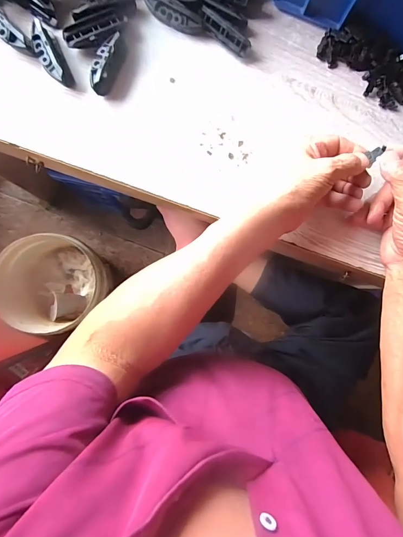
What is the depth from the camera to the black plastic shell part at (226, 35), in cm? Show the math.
Edges: (202, 12), (250, 50)
Real size parallel to the image plane ≈ 7.2 cm
Size in pixels = √((250 − 202)² + (50 − 12)²) = 61 px
Focal length ≈ 310 px
Depth = focal length × real size / size in pixels = 310 × 7.2 / 61 = 36.6 cm
